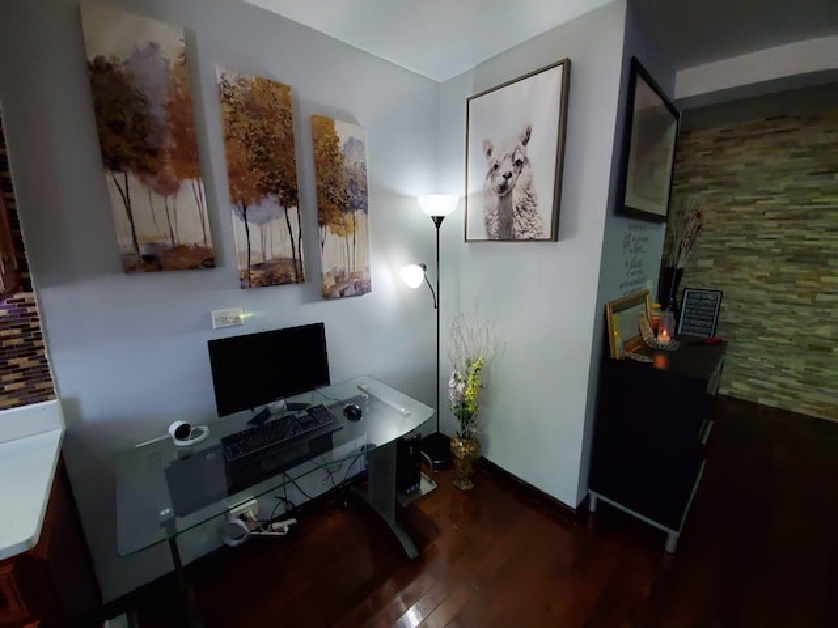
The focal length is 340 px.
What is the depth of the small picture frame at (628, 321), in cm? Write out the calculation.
Opposite edges: (640, 290), (648, 362)
Real size parallel to the image plane ~ 40.8 cm
Size in pixels = sqrt((648 - 640)**2 + (362 - 290)**2) = 72 px
Depth = focal length * real size / size in pixels = 340 * 40.8 / 72 = 192.7 cm
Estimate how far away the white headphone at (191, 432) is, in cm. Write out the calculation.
Opposite edges: (168, 433), (209, 433)
Real size parallel to the image plane ~ 17.2 cm
Size in pixels = 209 - 168 = 41 px
Depth = focal length * real size / size in pixels = 340 * 17.2 / 41 = 142.6 cm
